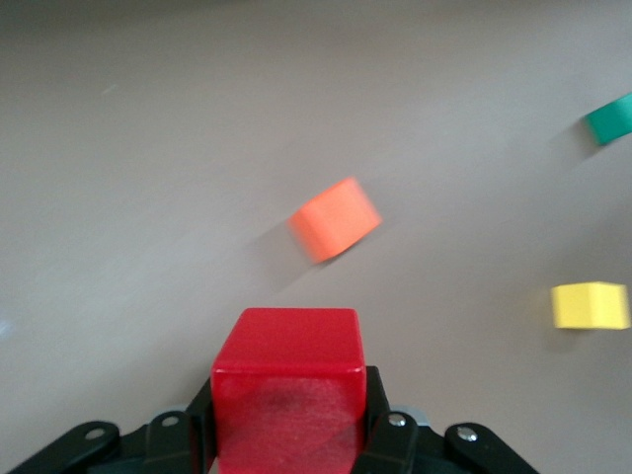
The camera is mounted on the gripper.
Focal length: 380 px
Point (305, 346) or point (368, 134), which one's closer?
In this photo, of point (368, 134) and point (305, 346), the one closer to the camera is point (305, 346).

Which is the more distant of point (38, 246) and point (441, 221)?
Of the two, point (38, 246) and point (441, 221), the farther is point (441, 221).

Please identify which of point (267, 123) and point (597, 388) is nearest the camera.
The nearer to the camera, of point (267, 123) and point (597, 388), is point (267, 123).

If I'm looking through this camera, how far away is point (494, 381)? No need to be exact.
Point (494, 381) lies at roughly 40 cm from the camera.

